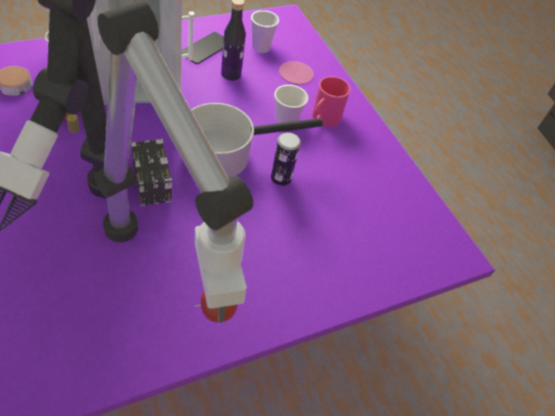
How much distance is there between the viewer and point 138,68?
73.9cm

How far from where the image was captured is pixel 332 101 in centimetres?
146.0

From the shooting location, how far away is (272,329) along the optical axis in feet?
3.713

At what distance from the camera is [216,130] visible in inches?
57.02

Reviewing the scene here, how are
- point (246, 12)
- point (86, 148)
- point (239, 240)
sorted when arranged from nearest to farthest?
point (239, 240), point (86, 148), point (246, 12)

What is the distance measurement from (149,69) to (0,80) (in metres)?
0.872

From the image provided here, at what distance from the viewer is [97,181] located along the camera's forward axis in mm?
1087

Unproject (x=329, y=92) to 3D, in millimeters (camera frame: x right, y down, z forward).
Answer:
(142, -313, 1538)

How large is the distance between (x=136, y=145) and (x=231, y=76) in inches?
16.52

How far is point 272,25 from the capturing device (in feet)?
5.464

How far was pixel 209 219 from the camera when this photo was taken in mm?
769

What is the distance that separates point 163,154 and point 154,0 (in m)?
0.470

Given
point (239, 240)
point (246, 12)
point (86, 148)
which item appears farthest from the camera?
point (246, 12)

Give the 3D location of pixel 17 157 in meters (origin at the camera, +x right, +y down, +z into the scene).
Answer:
(-0.436, -0.085, 0.935)

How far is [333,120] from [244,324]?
642mm

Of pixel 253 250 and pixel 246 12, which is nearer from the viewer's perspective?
pixel 253 250

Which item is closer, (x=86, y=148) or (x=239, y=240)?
(x=239, y=240)

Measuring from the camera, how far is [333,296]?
3.935 ft

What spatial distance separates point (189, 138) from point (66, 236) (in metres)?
0.581

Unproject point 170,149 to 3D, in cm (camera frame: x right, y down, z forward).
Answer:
(-26.5, -14.4, 139.3)

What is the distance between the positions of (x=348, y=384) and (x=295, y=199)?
0.822 metres

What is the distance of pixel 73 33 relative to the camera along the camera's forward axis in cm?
90.7

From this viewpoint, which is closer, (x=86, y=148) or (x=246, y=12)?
(x=86, y=148)
